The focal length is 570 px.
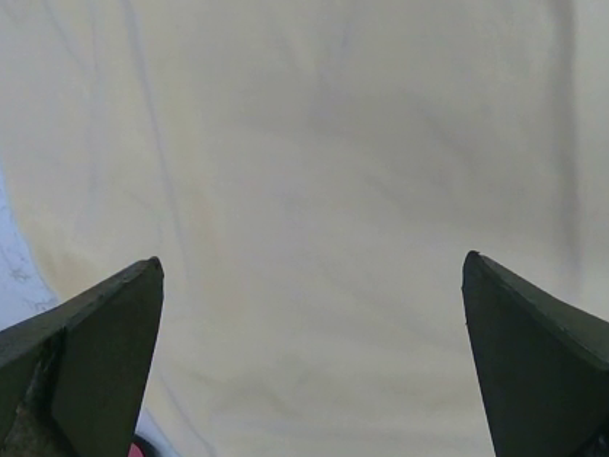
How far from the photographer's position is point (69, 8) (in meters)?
0.316

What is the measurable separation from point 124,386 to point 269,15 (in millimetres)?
196

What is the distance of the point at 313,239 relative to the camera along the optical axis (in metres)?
0.299

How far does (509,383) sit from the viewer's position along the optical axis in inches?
4.51

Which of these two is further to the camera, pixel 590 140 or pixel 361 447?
pixel 361 447

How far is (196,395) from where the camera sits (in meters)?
0.388

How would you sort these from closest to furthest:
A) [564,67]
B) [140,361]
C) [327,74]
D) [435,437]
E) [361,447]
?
[140,361] < [564,67] < [327,74] < [435,437] < [361,447]

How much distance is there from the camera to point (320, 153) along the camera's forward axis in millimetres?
279

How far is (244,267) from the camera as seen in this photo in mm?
328

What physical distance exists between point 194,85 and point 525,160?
0.557ft

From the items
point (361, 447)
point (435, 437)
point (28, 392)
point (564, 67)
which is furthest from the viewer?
point (361, 447)

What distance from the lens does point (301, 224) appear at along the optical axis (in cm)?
30.0

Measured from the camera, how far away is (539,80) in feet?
0.728

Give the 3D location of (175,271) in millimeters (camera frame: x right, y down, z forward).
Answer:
(-79, 26, 354)

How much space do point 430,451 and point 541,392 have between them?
0.779 ft

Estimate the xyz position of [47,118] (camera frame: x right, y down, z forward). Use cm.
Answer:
(-16.2, -6.9, 35.7)

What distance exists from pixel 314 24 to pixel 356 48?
2.3cm

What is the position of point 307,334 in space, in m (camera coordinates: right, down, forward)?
(0.002, 0.059, 0.325)

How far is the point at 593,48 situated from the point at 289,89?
13.3 centimetres

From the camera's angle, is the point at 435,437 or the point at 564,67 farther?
the point at 435,437

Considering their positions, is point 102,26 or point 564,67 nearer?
point 564,67

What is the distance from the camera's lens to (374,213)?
27.8 cm
